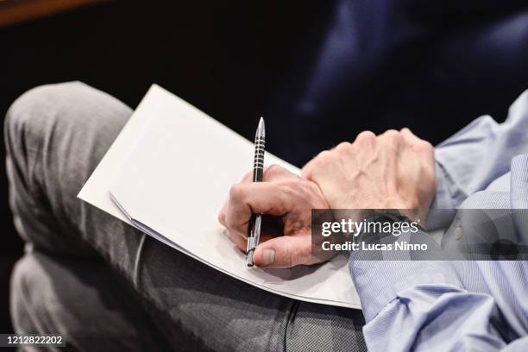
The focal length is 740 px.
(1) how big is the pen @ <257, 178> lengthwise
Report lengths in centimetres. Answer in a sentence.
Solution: A ruler laid along the pen @ <257, 178> would read about 12.8 centimeters.
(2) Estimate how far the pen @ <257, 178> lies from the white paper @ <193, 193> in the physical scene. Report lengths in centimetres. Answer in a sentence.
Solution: A string stretched from the white paper @ <193, 193> to the pen @ <257, 178> would measure 6.4 centimeters.
